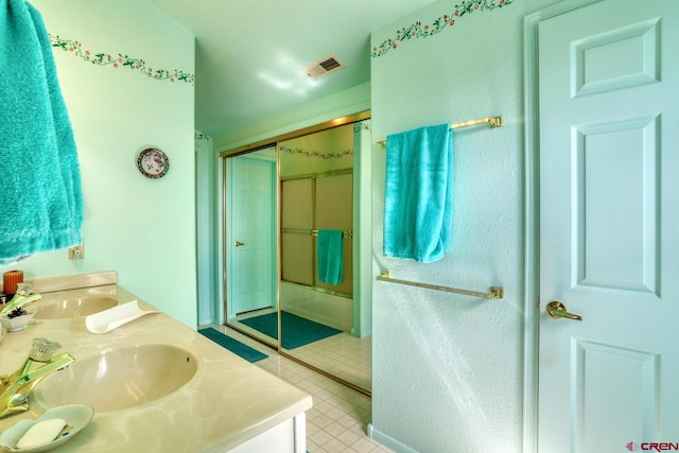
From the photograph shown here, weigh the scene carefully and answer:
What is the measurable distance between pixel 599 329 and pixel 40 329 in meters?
2.03

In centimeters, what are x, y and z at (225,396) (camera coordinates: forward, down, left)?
(77, 40, 27)

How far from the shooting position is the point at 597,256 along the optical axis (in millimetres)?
1150

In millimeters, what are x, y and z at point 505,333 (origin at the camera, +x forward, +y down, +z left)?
(1354, 444, -689)

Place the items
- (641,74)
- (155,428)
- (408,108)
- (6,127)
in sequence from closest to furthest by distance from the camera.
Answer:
(6,127) < (155,428) < (641,74) < (408,108)

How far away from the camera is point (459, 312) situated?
1496 mm

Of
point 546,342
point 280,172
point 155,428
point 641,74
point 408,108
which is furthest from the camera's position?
point 280,172

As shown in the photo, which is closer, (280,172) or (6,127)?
(6,127)

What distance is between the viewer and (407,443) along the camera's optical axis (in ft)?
5.57

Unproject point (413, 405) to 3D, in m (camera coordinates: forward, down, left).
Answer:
(1.66, 0.91, -0.38)

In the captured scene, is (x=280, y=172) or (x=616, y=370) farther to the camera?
(x=280, y=172)

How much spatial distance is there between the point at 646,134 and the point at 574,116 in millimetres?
213

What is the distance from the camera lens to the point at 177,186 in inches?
84.7

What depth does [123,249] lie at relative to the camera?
196cm

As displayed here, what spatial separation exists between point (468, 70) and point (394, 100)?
394 millimetres

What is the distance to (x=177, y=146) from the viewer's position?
7.04 feet

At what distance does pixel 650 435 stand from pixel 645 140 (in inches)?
37.8

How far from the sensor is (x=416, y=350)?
1.64m

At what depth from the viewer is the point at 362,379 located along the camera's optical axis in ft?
8.28

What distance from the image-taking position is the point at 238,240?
3.85 metres

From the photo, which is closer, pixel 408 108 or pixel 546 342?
pixel 546 342

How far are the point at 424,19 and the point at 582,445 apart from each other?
1.89 m

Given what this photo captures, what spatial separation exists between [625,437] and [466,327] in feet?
1.96
